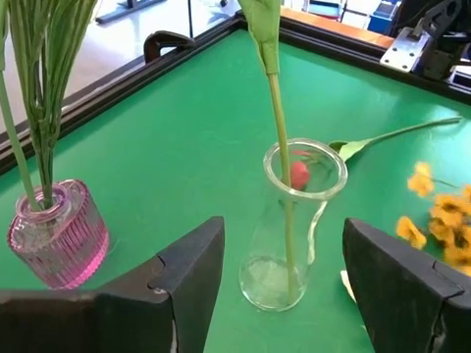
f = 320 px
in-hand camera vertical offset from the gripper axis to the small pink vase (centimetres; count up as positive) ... -6.2
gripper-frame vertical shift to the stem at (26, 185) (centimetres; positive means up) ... -2.2
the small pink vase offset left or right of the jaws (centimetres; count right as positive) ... -14.8
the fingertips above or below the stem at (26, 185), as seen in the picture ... below
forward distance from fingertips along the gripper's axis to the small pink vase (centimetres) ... 10.0
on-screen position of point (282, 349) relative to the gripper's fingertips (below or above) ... below
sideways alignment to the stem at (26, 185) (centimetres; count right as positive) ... -16.2
